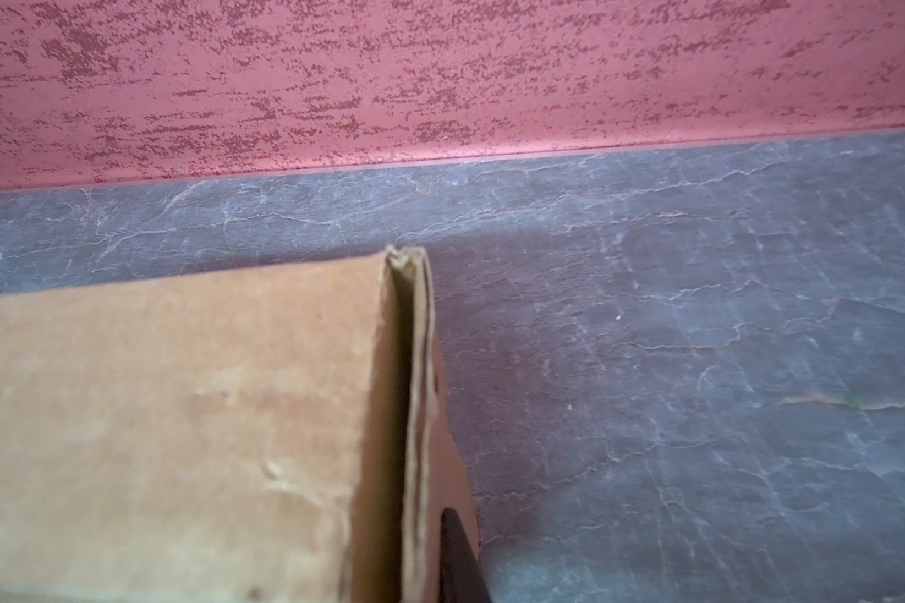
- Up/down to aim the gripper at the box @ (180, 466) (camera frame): up
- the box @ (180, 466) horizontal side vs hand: left
